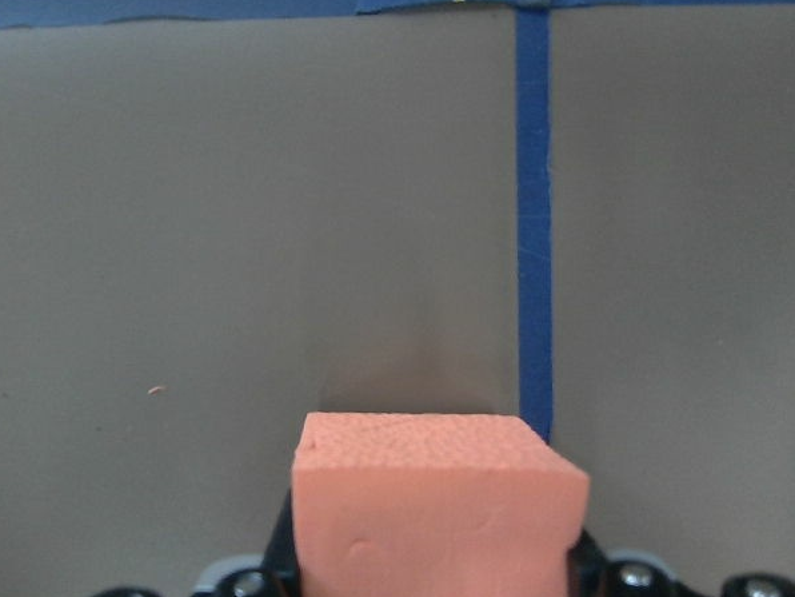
Tell the distance of the fingers tips to the orange block. Measure in centimeters. Leave out the unit. -> 4.1
